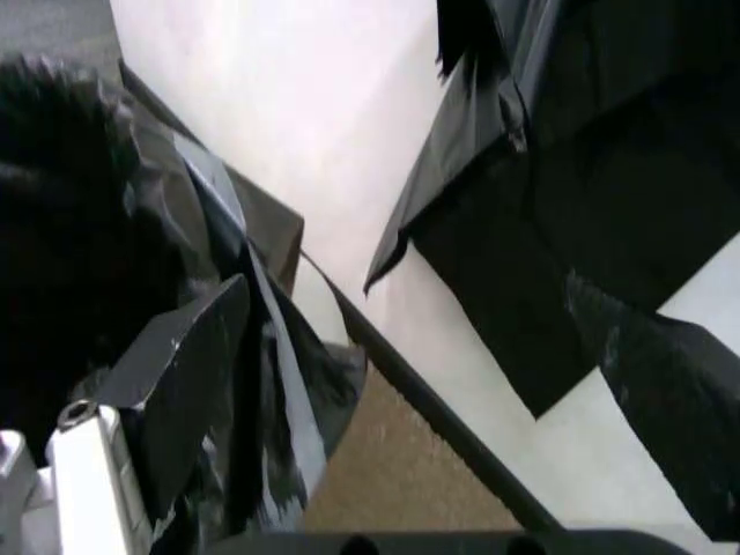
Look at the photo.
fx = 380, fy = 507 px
[request] For my depth test, please say which of pixel (518, 305) and pixel (622, 186) is the farther object.
[reply] pixel (518, 305)
[request] Length of the straight line joining pixel (330, 143) and pixel (363, 313)? A rough figure will do.
[reply] 21 cm
[request] How much distance separates the camera from pixel (363, 313)? A rough figure will do.
[reply] 59 cm
[request] What is the depth value of pixel (456, 483)? A rough figure will do.
[reply] 55 cm
[request] Say the depth of pixel (376, 209). A rough figure will do.
[reply] 47 cm
[request] Tell me how far into the scene pixel (397, 157) sits, measured from the camera. A rough figure will do.
[reply] 41 cm
[request] So how far away from us is pixel (330, 143) in this picture? A rough figure will do.
[reply] 47 cm
